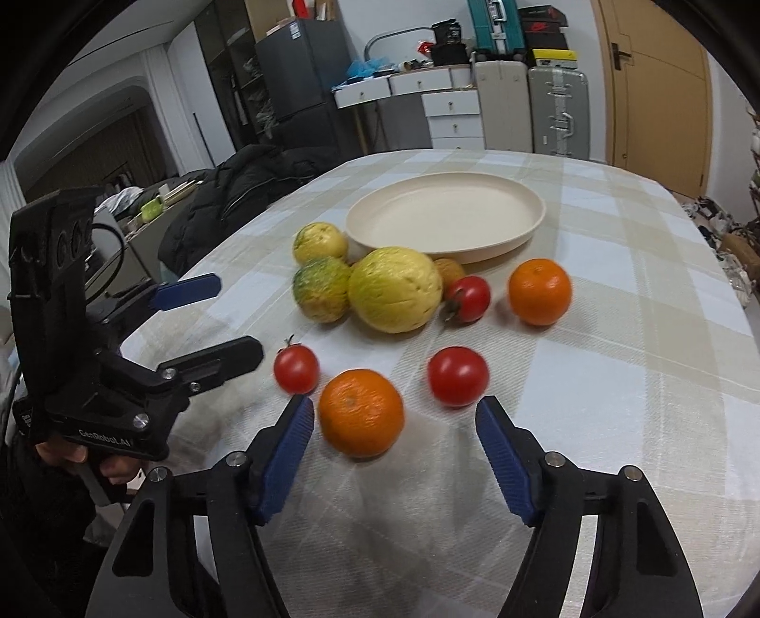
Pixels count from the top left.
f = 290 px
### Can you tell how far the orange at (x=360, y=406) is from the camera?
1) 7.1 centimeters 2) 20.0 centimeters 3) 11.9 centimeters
3

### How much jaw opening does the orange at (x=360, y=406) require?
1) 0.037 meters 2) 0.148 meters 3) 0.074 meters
1

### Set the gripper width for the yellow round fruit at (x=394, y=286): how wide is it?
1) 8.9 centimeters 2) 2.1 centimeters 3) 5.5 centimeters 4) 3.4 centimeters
3

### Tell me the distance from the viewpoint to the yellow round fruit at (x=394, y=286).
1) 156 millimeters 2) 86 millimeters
1

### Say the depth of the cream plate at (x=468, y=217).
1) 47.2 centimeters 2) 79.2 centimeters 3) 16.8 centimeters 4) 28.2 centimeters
4

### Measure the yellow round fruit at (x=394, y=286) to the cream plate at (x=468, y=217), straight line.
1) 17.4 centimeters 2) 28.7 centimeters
1

